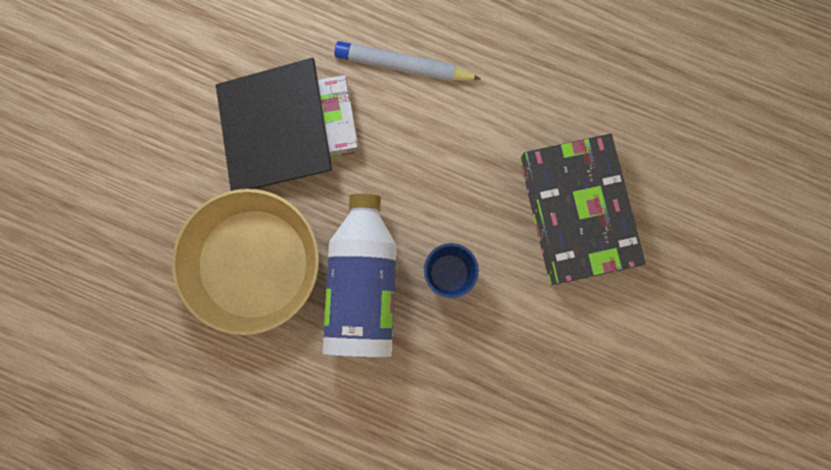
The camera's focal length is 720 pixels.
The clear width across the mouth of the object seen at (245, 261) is 0.131m.
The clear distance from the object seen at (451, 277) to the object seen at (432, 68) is 0.168m.
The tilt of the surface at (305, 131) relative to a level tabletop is 15 deg.
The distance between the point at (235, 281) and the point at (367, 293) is 0.146m.
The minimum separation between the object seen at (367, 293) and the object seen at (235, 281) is 0.009m.
